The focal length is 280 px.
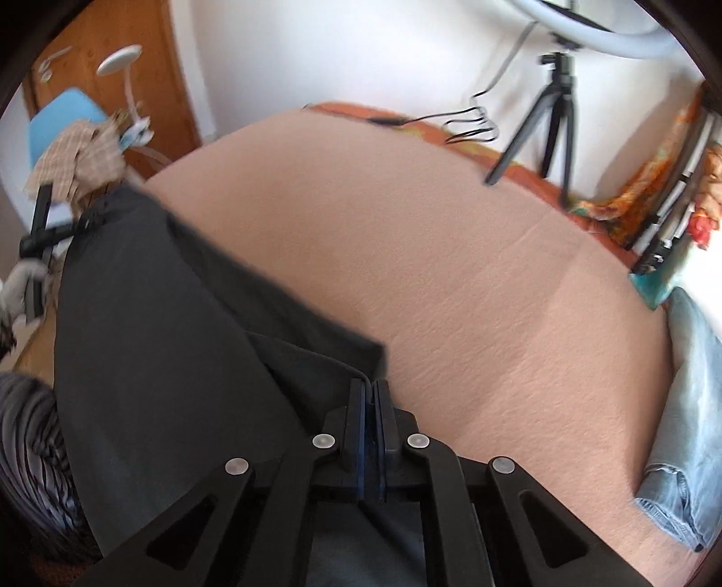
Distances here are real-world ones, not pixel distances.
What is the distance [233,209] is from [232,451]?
0.745 feet

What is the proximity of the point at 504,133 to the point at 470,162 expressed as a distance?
96mm

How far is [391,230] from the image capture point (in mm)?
224

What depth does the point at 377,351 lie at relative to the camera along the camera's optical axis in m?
0.161

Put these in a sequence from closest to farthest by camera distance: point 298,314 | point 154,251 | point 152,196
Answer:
point 298,314 → point 154,251 → point 152,196

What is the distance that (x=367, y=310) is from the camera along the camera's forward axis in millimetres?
184

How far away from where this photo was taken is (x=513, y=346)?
168mm

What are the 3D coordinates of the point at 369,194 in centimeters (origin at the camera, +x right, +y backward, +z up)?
(0.5, -25.2, 11.4)

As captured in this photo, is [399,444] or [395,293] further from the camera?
[395,293]

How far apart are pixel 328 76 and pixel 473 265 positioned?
551 millimetres

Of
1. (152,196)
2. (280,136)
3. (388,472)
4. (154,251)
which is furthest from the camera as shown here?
(280,136)

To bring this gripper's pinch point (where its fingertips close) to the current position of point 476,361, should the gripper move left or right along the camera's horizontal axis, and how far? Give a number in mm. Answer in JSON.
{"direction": "right", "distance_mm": 69}

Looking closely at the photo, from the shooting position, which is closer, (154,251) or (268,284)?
(268,284)

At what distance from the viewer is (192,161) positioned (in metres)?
0.339

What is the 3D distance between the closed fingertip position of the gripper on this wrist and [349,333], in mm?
46

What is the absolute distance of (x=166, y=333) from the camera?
0.168m

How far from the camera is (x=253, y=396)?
0.480 feet

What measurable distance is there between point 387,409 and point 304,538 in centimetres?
5.5

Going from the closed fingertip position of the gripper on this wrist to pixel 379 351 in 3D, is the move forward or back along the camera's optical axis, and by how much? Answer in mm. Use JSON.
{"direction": "forward", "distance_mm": 32}

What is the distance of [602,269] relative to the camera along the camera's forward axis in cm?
20.7

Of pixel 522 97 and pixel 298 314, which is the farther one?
pixel 522 97

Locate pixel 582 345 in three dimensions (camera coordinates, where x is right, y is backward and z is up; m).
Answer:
(0.167, -0.166, -0.024)

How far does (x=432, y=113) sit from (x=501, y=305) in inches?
14.34

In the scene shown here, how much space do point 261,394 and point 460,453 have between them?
116mm

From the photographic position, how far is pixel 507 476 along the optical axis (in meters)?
0.059

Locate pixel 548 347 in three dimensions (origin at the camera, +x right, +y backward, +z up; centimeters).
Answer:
(13.1, -16.7, -2.4)

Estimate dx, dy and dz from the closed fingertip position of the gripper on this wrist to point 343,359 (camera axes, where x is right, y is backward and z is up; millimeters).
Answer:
(-13, -30, 10)
